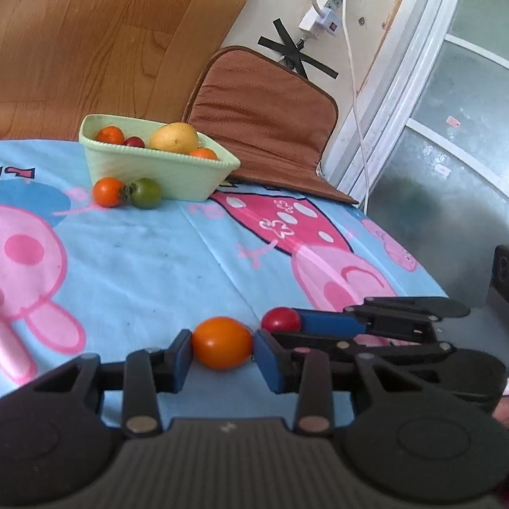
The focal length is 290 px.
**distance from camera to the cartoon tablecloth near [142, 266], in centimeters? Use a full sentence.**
In camera coordinates, the cartoon tablecloth near [142, 266] has a depth of 20 centimeters.

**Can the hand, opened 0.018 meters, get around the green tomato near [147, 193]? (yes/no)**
No.

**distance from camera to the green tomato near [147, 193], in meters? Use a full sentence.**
From the lens, the green tomato near [147, 193] is about 0.25 meters away.

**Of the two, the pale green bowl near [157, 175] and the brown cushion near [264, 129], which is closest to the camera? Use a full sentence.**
From the camera's viewpoint, the closer of the pale green bowl near [157, 175] and the brown cushion near [264, 129] is the pale green bowl.

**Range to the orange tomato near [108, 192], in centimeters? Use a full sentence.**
The orange tomato near [108, 192] has a depth from the camera of 23 centimeters.

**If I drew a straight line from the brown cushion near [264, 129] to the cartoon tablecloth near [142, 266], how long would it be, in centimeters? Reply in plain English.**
Straight-line distance, the brown cushion near [264, 129] to the cartoon tablecloth near [142, 266]: 47 centimeters.

